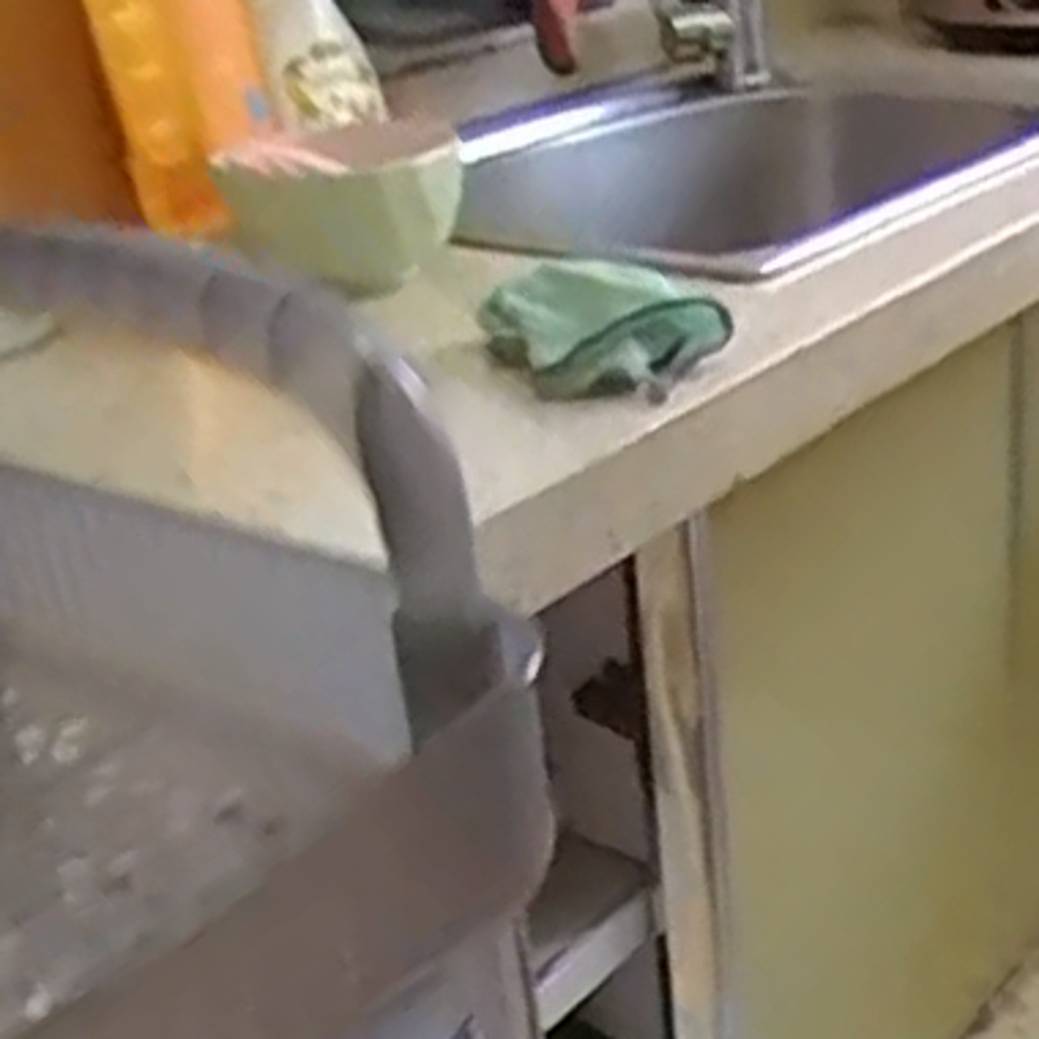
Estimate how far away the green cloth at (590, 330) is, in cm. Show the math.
Opposite edges: (479, 323), (732, 330)
Actual size ≈ 11.6 cm
Size in pixels = √((732 - 479)² + (330 - 323)²) = 253 px
Focal length ≈ 1650 px
Distance = focal length · actual size / size in pixels = 1650 · 11.6 / 253 = 75.7 cm
